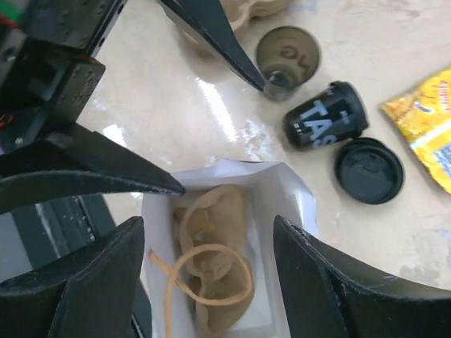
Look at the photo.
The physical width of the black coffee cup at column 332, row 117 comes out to 7.2 cm.
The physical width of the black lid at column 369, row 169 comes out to 10.1 cm.
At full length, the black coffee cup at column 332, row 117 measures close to 10.8 cm.
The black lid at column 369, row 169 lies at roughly 47.6 cm from the camera.
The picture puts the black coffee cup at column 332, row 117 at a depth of 43.6 cm.
